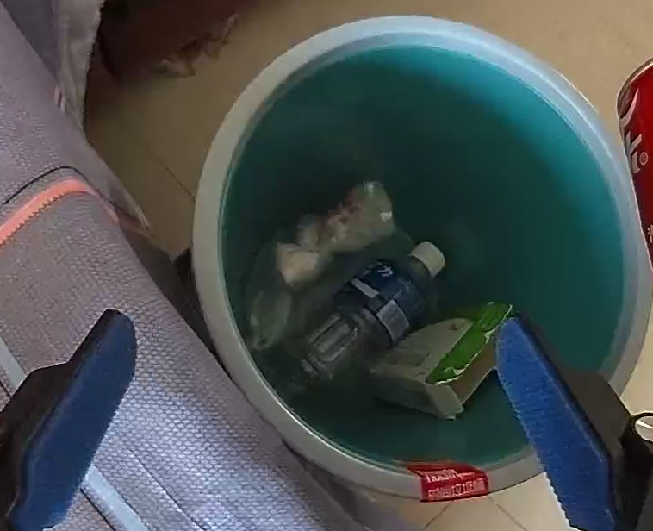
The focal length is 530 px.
Query: Quick check: how far is pixel (599,473) from pixel (567,65)? [meters] Round it. Reply in plain English.
Result: They're about 0.89 m apart.
Query: Quick check: how far is pixel (19,465) from pixel (25,103)? [meters] Round it. Reply in plain English.
Result: They're about 0.15 m apart.
Query: Quick check: how far is pixel (416,309) from pixel (606,53)? [meters] Round it. Reply in plain English.
Result: They're about 0.72 m apart.
Query: Please tell me whether pixel (567,65) or pixel (416,309) is farther from the camera. Reply in plain English.
Result: Pixel (567,65) lies farther out.
